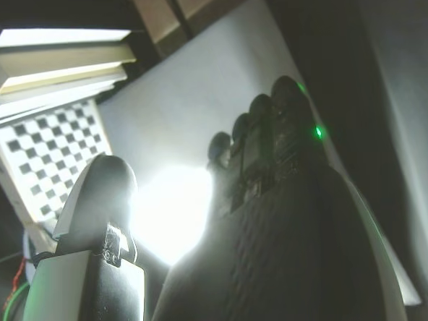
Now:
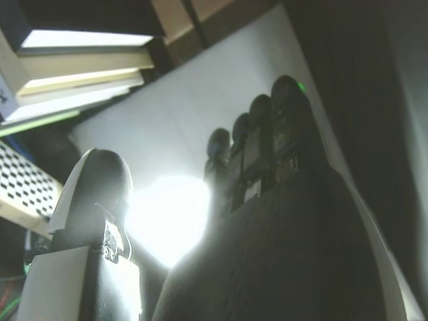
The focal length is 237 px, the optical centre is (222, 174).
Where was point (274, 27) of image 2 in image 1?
[254, 16]
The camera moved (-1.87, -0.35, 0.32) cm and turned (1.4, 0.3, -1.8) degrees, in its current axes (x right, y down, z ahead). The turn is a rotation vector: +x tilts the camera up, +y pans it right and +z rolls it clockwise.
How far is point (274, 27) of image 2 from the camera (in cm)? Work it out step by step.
In image 1: (254, 16)
Lens distortion: small
Corrected for the turn = (254, 16) rotated by (-1.4, -0.3, 1.8) degrees = (257, 25)
Disparity in x = 257 - 274 = -17 px
Pixels from centre = 257 - 222 = 35 px
Depth = (focal length · move right - pixels from centre · move ahead) / disparity = (237 · (-1.87) - 35 · 0.32) / (-17) = (-443.19 - 11.2) / (-17) = -454.39 / (-17) = 26.7 cm
